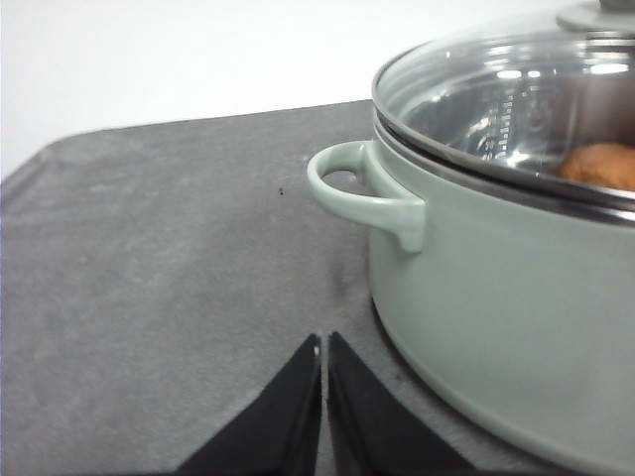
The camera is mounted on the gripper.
Input: How far from pixel (143,251) is pixel (569,342)? Use inches.
Output: 13.8 in
Input: How far back is pixel (224,367) relative to pixel (520,309), as seen by the camera? Use inches.
Output: 4.7 in
Input: What depth does the camera see pixel (46,457) at? Use inches.
Output: 9.4 in
